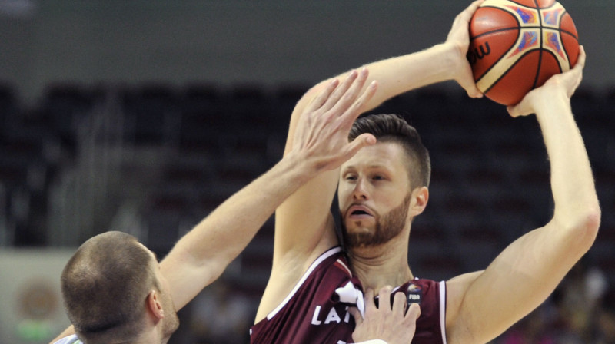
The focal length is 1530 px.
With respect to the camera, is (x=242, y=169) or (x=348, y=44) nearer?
(x=242, y=169)

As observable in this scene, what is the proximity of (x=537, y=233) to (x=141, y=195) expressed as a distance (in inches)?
564

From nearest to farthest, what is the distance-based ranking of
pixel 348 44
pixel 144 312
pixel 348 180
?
pixel 144 312 → pixel 348 180 → pixel 348 44

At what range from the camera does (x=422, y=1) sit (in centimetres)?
2228

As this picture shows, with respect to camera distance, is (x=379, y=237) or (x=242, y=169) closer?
(x=379, y=237)

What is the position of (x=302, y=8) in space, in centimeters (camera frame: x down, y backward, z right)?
(-248, -2311, -8)

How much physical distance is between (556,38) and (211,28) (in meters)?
17.7

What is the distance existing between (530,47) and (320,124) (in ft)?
3.82

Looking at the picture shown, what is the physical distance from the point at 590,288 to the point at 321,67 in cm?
932

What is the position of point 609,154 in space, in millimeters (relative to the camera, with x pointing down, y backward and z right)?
(-216, -19125, 3776)

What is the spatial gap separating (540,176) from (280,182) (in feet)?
45.1

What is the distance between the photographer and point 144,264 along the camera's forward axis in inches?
162

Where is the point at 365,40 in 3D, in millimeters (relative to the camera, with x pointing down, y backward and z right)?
(-1983, -22984, 873)

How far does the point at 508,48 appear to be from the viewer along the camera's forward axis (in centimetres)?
564

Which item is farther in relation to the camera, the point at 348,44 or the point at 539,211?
the point at 348,44

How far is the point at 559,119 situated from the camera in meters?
5.23

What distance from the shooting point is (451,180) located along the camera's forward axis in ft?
61.0

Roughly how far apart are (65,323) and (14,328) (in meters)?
0.51

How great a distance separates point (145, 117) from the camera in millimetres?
20187

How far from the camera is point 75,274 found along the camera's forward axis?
3.98 metres

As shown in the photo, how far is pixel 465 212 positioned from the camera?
17781 millimetres

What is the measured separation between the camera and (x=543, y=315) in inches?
556

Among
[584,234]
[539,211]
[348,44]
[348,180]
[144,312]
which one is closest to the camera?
[144,312]
